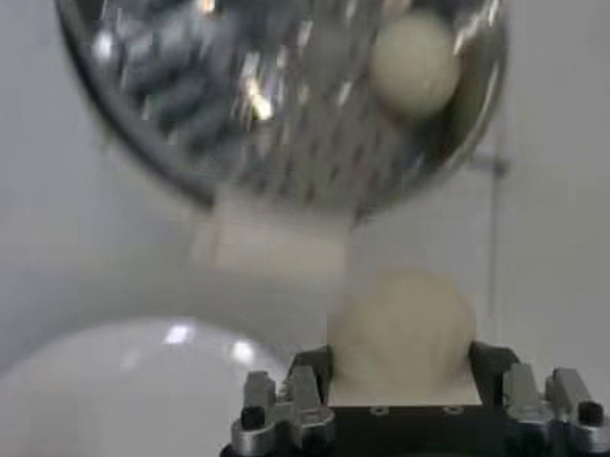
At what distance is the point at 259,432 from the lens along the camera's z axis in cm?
14.6

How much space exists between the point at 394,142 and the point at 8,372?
346mm

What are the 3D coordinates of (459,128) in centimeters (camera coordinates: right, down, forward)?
(11.7, -7.5, 37.5)

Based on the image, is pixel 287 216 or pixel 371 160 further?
pixel 371 160

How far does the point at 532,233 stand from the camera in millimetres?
575

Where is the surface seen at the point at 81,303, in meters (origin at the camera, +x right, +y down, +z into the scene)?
(-0.185, 0.064, 0.460)

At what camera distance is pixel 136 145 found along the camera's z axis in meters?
0.339

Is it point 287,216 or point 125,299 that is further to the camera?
point 125,299

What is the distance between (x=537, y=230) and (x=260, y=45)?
379 mm

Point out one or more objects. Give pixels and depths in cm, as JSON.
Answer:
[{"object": "steamer", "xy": [175, 117], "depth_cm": 35.5}]

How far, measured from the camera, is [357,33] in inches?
16.05

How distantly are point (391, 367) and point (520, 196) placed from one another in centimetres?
45.3

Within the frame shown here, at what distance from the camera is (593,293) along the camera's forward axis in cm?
48.6

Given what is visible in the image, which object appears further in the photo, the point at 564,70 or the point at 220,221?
the point at 564,70

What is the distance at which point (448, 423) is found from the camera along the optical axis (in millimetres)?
148

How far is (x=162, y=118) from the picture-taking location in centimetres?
35.1

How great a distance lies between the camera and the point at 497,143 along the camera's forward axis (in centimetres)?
62.0

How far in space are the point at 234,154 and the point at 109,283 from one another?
186mm
